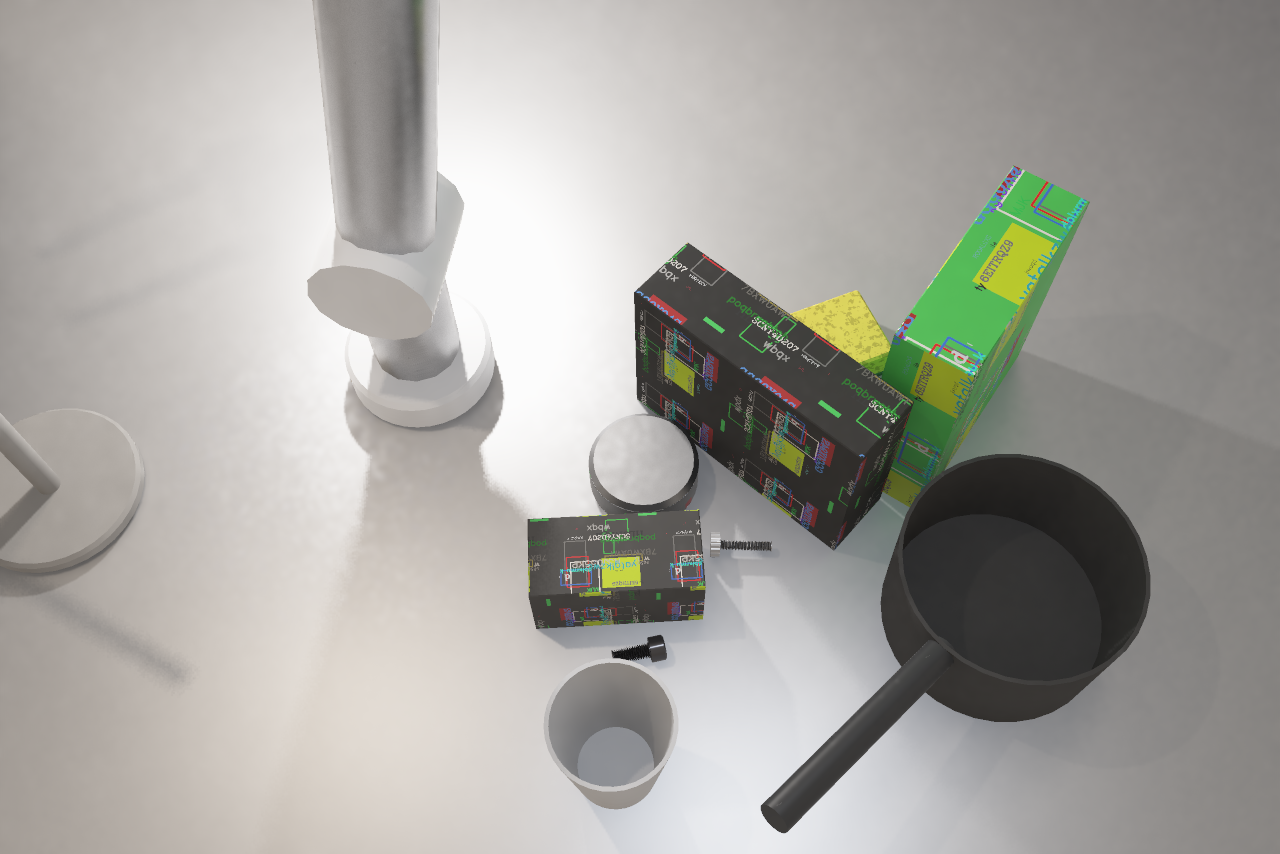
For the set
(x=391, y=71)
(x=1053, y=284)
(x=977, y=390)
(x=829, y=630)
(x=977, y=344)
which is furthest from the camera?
(x=1053, y=284)

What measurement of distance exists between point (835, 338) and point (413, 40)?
458 millimetres

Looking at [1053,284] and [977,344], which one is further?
[1053,284]

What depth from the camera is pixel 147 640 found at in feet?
3.151

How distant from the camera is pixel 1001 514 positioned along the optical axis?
994mm

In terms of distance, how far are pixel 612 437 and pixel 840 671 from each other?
0.245 meters

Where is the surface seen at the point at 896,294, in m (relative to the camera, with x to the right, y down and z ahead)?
(0.219, -0.113, 1.101)

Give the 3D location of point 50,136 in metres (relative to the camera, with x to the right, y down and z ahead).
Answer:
(-0.546, -0.269, 1.196)

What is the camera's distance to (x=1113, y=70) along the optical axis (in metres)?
1.220

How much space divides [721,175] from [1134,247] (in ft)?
1.200

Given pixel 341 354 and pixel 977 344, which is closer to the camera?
pixel 977 344

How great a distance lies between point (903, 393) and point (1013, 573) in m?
0.188

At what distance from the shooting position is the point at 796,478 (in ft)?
3.100

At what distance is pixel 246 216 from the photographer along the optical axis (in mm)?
1149

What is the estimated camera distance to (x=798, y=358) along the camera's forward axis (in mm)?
891

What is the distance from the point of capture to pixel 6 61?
4.076 ft

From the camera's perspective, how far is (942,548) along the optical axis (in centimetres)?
98.4
